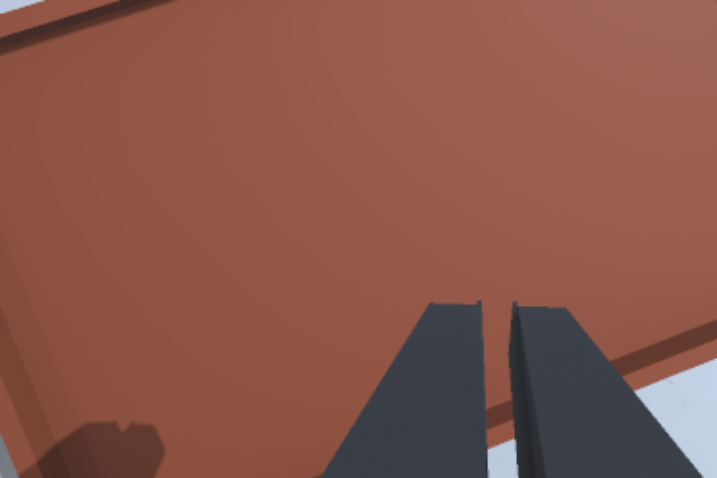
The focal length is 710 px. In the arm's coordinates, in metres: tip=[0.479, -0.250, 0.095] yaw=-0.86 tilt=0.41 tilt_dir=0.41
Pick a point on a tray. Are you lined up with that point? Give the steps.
Tray: pixel (361, 172)
Where the gripper would land: (422, 201)
Gap right in the image: about -0.018 m
Gap up in the image: about 0.008 m
Image right, in the arm's axes = (cos(yaw), sin(yaw)) = (cos(-0.86), sin(-0.86)) = (0.652, -0.758)
Image up, in the arm's axes = (-sin(yaw), cos(yaw)) = (0.758, 0.652)
Move = gap right * image right + gap up * image up = -0.018 * (0.652, -0.758) + 0.008 * (0.758, 0.652) = (-0.006, 0.019) m
Target = tip + move = (0.479, -0.250) + (-0.006, 0.019) = (0.473, -0.231) m
Distance to move = sqrt((-0.006)^2 + 0.019^2) = 0.01992 m
Lined up (within 0.02 m)? 0.01992 < 0.02, so yes
